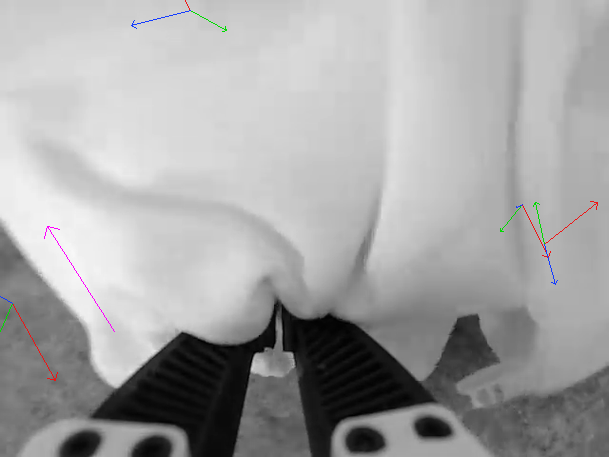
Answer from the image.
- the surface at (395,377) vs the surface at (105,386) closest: The surface at (395,377)
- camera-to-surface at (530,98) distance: 0.103m
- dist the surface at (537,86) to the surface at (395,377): 0.075m
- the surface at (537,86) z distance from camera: 0.102m
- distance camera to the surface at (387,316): 0.114m
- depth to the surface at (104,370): 0.127m
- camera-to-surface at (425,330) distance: 0.122m
